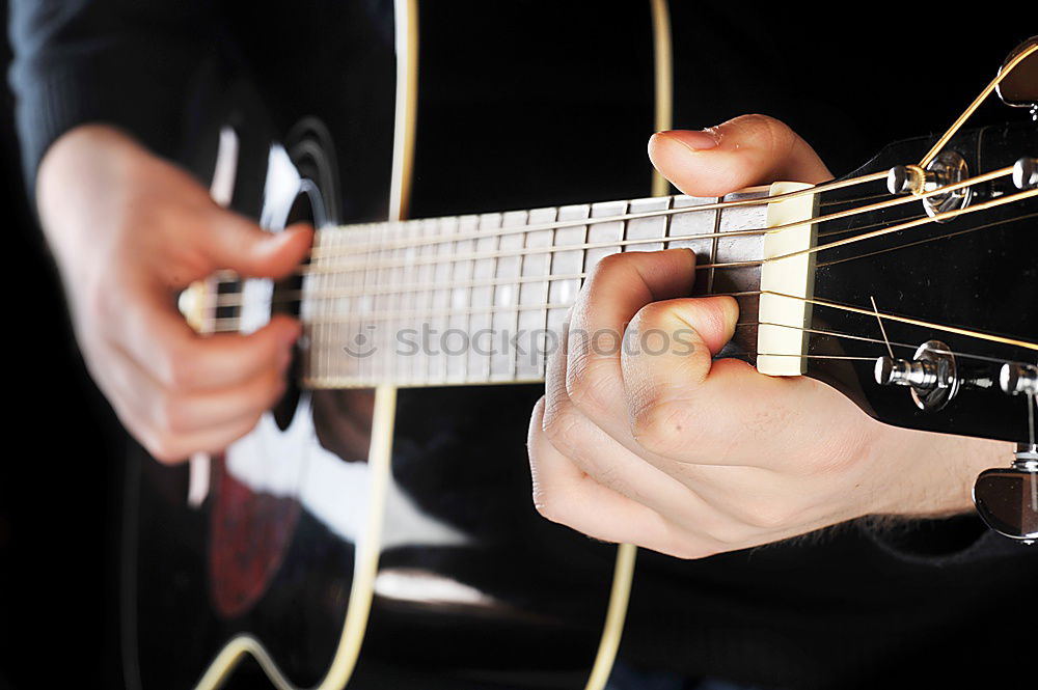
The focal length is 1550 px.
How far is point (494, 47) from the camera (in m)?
0.617
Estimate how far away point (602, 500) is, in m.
0.505
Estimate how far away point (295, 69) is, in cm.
74.5
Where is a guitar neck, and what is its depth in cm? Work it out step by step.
Pixel: (499, 284)
Edge pixels: (304, 326), (765, 226)
Apparent size = √((765 − 304)² + (326 − 226)²) = 472 px
Actual size ≈ 17.0 cm
Depth = focal length × actual size / apparent size = 1550 × 17.0 / 472 = 55.8 cm
